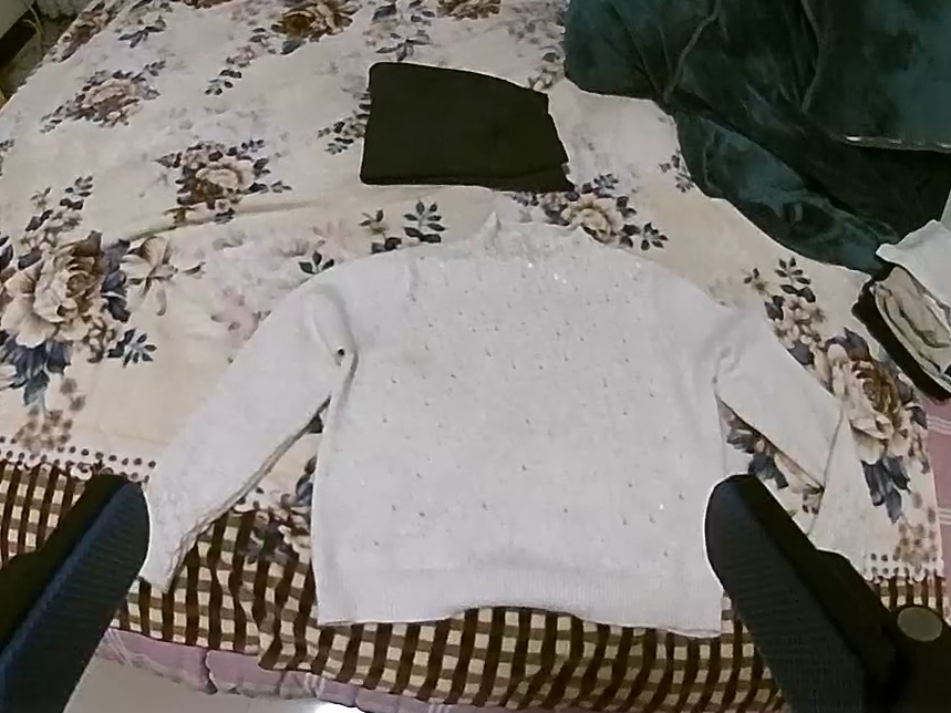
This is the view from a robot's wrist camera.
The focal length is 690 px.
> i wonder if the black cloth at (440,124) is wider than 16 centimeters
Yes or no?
Yes
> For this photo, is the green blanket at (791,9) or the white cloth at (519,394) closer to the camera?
The white cloth
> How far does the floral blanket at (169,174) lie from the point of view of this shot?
103.6 centimeters
